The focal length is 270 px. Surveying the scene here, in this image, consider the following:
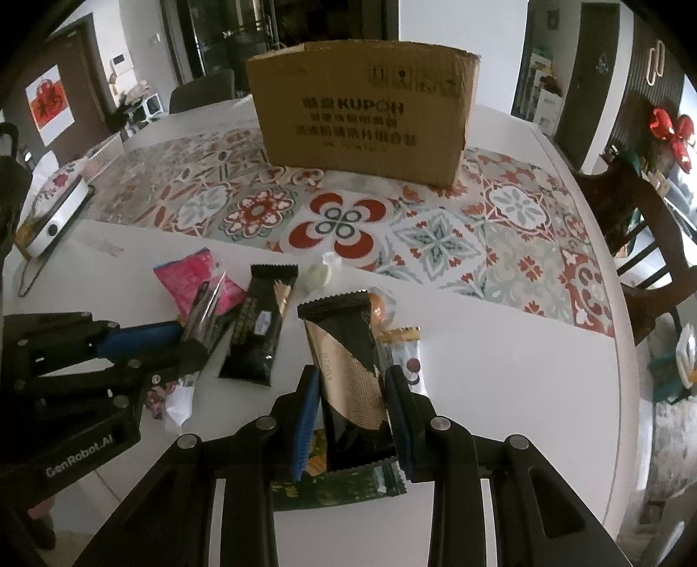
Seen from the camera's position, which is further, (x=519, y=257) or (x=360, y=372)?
(x=519, y=257)

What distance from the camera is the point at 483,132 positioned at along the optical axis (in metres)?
0.365

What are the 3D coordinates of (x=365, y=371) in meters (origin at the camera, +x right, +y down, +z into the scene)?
(0.006, 0.032, 0.118)

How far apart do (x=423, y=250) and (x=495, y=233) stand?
82 mm

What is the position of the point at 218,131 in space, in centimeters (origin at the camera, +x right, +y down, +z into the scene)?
(-28.4, -35.6, 43.2)

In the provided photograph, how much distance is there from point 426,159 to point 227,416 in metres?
0.282

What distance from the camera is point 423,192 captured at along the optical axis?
0.858 feet

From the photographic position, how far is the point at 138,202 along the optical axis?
1.029 feet

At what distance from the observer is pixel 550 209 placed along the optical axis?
25.2cm

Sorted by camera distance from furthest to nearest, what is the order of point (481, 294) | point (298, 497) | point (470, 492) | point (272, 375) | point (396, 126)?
1. point (396, 126)
2. point (481, 294)
3. point (272, 375)
4. point (298, 497)
5. point (470, 492)

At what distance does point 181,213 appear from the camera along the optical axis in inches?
10.79

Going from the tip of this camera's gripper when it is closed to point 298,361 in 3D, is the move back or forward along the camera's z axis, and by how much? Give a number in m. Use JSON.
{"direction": "forward", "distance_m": 0.042}

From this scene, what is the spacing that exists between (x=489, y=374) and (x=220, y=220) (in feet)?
0.943

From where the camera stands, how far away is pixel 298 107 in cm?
22.4

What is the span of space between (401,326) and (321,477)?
110mm

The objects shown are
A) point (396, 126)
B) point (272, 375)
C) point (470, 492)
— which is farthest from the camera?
point (396, 126)

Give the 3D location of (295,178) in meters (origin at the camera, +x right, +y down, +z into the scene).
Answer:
(-0.067, -0.142, 0.287)

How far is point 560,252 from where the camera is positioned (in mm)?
214

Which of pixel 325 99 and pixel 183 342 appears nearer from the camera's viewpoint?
pixel 183 342

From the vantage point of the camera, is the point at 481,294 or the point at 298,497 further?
the point at 481,294

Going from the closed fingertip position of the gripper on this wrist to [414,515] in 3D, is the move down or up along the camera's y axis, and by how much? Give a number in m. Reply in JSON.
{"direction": "down", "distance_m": 0.087}

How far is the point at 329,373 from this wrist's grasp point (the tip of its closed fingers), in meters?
0.018

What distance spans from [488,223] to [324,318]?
19.9 cm

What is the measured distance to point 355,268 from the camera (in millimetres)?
210

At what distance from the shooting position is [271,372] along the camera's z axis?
0.548ft

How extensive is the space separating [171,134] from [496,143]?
0.783 metres

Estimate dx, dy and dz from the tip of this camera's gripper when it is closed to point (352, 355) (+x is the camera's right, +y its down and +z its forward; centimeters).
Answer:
(-0.1, -1.1, -0.8)
